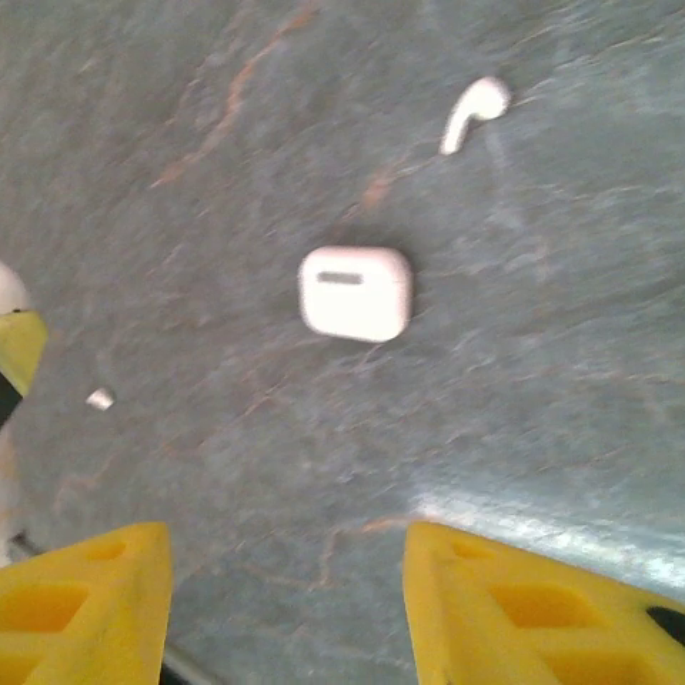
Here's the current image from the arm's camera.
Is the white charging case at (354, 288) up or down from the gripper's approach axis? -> The gripper should go down.
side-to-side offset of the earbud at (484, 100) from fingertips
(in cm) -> Close to 7.9 cm right.
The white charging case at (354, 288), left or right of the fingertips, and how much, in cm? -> Close to 3.3 cm right.
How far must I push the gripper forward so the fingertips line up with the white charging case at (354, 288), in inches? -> 7.1 in more.
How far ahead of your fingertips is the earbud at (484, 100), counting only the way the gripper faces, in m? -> 0.173 m or so.
